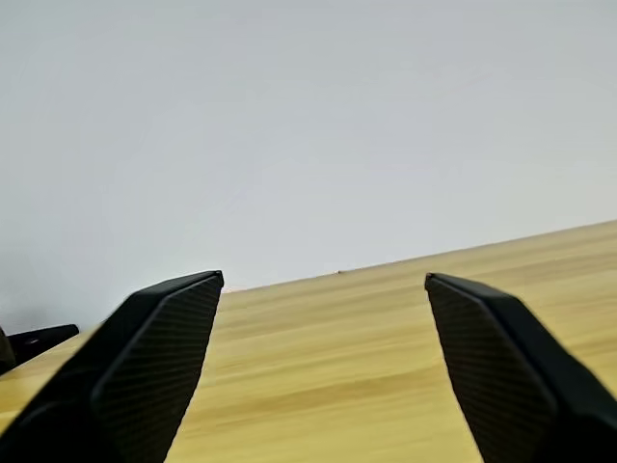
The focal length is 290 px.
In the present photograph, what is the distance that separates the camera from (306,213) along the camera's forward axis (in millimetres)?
789

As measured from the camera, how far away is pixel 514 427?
0.056m

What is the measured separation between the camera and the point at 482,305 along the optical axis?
6.7cm

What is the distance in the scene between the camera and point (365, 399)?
1.021 ft

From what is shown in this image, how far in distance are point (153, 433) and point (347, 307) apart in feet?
1.738

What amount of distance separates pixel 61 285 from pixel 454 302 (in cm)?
105.1

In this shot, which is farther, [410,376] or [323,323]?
[323,323]

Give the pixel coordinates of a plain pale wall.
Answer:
(308,116)

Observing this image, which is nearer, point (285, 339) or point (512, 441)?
point (512, 441)

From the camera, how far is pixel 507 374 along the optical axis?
0.191ft

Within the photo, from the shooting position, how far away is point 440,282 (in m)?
0.090

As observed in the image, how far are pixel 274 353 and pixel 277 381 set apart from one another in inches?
2.91

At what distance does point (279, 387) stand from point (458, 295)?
1.070 feet

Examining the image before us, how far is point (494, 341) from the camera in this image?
6.3 centimetres

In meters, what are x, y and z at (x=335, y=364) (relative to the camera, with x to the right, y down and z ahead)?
(0.031, 0.150, 0.386)

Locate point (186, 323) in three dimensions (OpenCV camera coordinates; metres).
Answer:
(-0.033, 0.019, 0.077)

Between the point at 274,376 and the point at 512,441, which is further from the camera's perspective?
the point at 274,376

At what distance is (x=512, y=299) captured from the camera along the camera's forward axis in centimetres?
6.8
